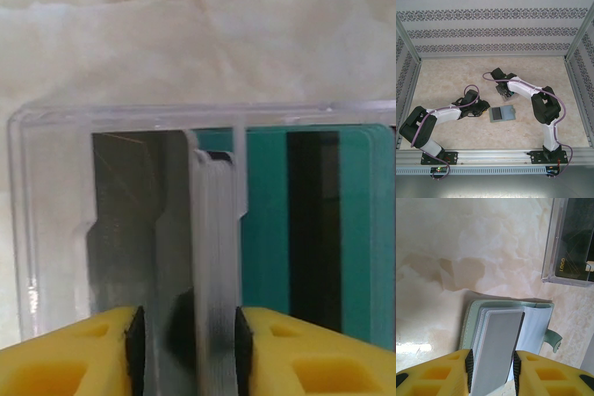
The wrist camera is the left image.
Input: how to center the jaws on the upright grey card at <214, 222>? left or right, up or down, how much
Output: Go 0.004 m to the right and 0.022 m up.
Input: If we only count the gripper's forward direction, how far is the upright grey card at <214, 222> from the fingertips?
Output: Close to 0.006 m.
